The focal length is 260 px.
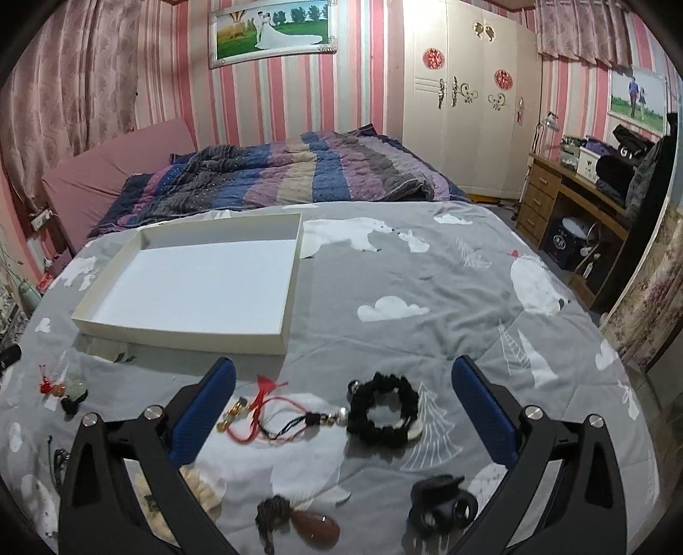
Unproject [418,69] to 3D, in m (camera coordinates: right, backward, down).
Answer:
(0.666, -1.667, -1.830)

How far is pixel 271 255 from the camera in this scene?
377mm

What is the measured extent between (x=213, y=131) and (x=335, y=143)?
1.527 metres

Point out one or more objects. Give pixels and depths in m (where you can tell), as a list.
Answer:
- chunky black bead bracelet (384, 410)
- blanket (427, 281): 0.334 m
- brown teardrop stone pendant (313, 525)
- white box (191, 281): 0.334 m

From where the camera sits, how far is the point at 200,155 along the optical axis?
1659 millimetres

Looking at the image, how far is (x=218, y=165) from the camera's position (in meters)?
1.536

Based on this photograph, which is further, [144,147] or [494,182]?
[494,182]

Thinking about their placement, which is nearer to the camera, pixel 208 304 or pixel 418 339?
pixel 418 339

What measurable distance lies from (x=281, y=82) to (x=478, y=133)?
81.80 inches

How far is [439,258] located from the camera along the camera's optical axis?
1.212 feet

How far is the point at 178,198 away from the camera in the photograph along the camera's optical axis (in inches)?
46.46

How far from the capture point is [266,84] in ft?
6.976

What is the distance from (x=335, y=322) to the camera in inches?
11.13

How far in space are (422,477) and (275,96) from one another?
3.050 m

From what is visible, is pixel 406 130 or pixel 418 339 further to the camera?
pixel 406 130

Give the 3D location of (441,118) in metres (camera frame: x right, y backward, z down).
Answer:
(0.912, -1.963, -1.481)

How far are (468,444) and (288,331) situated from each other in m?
0.208

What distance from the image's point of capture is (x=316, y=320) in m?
0.285
